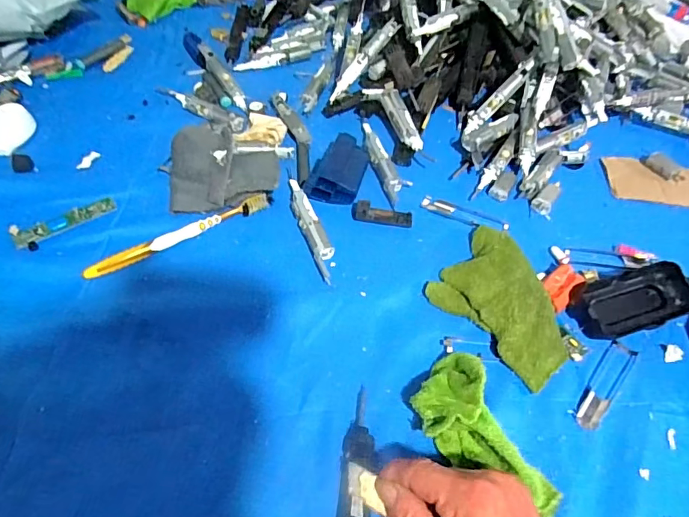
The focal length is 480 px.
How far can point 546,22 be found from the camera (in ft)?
1.78

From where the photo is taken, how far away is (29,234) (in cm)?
45.6

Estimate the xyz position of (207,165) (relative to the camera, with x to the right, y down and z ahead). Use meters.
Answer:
(-0.142, -0.097, 0.499)

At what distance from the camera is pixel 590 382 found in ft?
1.32

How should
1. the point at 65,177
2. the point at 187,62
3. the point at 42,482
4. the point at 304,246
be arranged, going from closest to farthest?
the point at 42,482 → the point at 304,246 → the point at 65,177 → the point at 187,62

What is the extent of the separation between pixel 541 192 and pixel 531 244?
0.217 feet

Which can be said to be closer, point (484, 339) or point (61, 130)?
point (484, 339)

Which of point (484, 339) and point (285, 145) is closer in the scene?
point (484, 339)

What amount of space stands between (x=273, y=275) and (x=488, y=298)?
0.639 ft

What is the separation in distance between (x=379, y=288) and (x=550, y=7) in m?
0.39

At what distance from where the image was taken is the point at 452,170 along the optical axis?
0.55m

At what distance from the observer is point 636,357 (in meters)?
0.42

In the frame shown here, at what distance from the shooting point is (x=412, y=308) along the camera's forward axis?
0.43 meters

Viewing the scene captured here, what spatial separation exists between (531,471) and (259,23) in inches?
26.05

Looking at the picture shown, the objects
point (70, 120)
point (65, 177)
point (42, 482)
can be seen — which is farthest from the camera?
point (70, 120)

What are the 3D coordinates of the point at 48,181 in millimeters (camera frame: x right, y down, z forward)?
(-311, -81, 505)

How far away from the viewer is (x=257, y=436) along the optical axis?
14.20 inches

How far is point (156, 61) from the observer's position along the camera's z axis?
0.63 m

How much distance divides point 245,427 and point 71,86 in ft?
1.61

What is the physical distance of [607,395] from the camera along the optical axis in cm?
39.6

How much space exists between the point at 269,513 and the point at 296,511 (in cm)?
1.8

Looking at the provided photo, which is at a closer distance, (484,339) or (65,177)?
(484,339)

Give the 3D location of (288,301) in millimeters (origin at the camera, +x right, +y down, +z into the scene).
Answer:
(-50, 38, 427)
